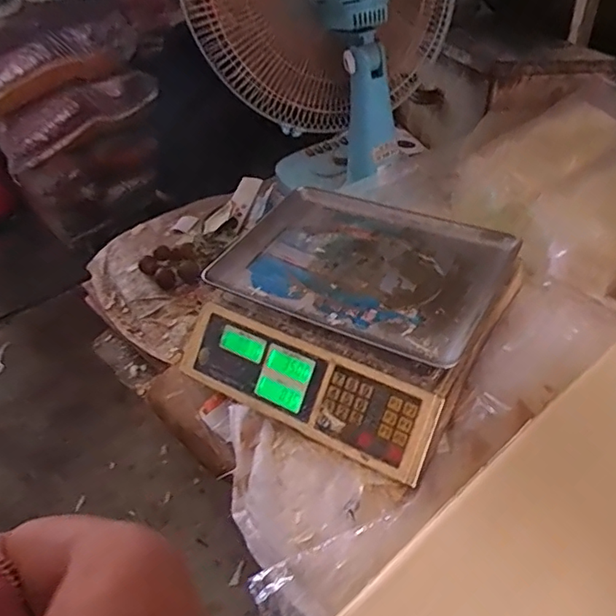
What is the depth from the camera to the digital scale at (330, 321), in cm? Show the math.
Opposite edges: (204, 270), (457, 398)
Real size across the view ≈ 35.6 cm
Apparent size = √((457 − 204)² + (398 − 270)²) = 284 px
Focal length ≈ 530 px
Distance from the camera = focal length × real size / apparent size = 530 × 35.6 / 284 = 66.4 cm
